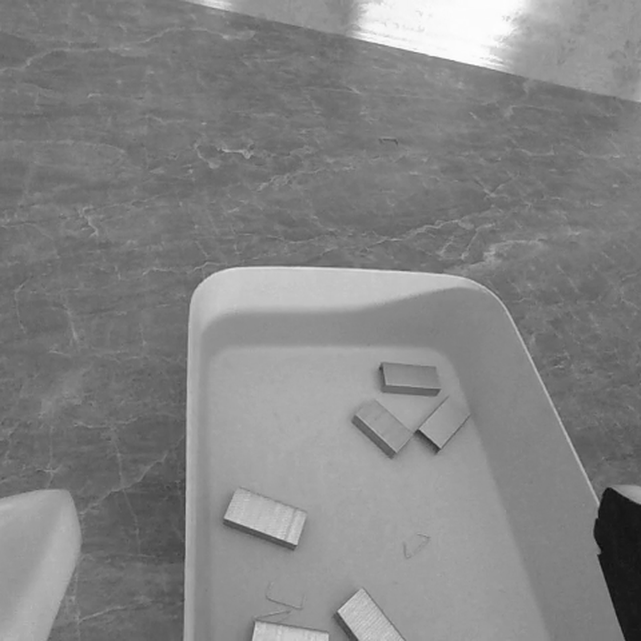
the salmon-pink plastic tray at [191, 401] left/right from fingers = 0.05 metres to the left.
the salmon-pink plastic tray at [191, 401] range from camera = 0.18 metres.
